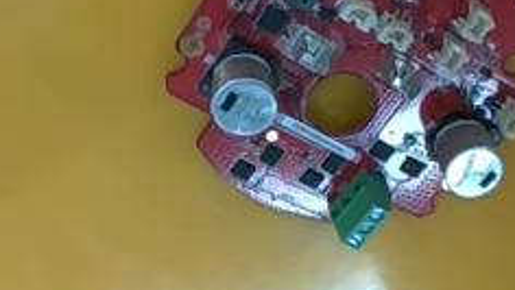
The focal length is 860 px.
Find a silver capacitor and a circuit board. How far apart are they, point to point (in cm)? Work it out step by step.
Silver capacitor: pixel (243, 92), depth ≈ 20.5 cm
Circuit board: pixel (430, 22), depth ≈ 21.7 cm
Gap in the image plane ≈ 5.0 cm
Depth gap = 21.7 − 20.5 = 1.2 cm
Total distance = √(gap in the image plane² + depth gap²) = √(5.0² + 1.2²) = 5.1 cm
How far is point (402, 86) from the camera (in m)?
0.23
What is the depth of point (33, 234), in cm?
23.3
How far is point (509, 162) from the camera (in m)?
0.25
